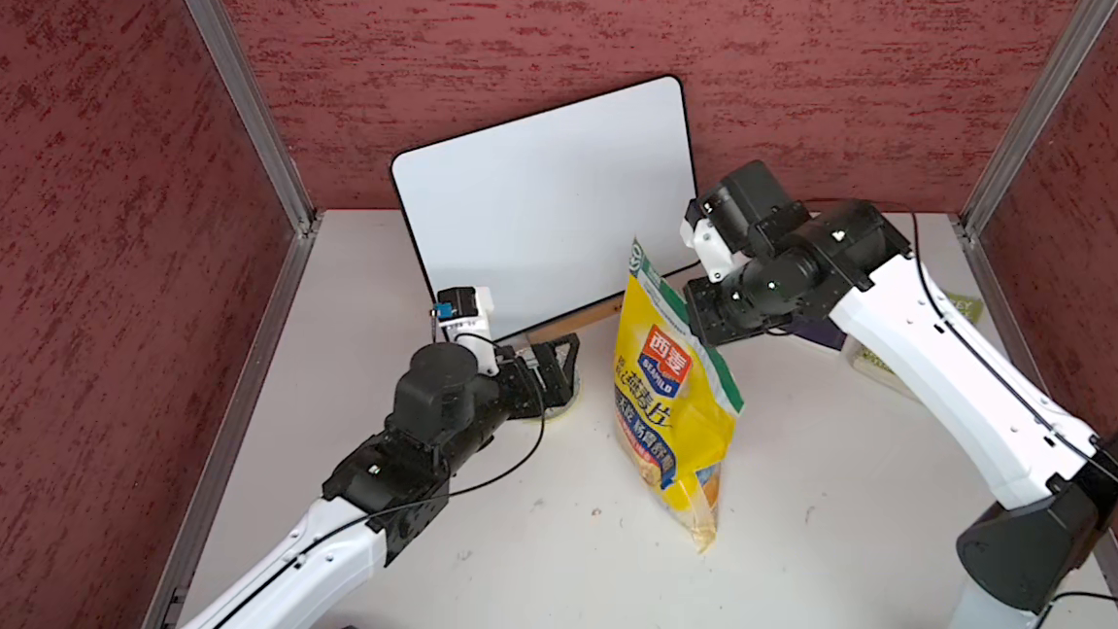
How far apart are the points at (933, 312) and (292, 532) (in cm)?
49.1
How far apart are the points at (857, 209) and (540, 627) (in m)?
0.601
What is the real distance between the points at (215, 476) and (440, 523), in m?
0.344
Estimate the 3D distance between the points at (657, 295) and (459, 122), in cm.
48.8
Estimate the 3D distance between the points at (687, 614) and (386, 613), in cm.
35.4
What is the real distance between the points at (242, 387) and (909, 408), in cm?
98.4
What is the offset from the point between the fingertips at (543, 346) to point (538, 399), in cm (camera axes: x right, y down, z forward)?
0.4, 4.3, -9.5
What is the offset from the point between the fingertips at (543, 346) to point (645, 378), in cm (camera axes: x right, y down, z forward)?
11.8, 4.5, 6.2
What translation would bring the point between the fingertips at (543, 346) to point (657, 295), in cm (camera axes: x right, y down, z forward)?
13.0, -5.7, 3.8
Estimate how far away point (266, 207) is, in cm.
115.1
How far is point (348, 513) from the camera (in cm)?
54.3
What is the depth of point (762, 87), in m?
1.072
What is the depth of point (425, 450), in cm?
58.7
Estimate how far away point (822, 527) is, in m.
0.895
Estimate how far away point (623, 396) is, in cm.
88.1
